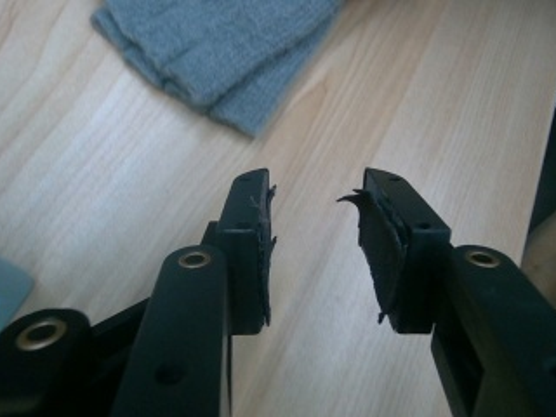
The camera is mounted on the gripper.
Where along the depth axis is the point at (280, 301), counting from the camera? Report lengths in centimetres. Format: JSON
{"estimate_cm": 14.9}
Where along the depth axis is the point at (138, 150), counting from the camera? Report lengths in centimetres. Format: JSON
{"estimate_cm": 16.1}
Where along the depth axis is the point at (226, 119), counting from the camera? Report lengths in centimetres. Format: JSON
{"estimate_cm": 16.7}
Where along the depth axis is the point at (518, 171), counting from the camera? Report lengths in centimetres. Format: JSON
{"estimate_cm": 18.9}
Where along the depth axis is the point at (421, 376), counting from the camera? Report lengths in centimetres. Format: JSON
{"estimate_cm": 14.8}
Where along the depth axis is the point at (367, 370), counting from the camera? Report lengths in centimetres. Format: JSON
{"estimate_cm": 14.5}
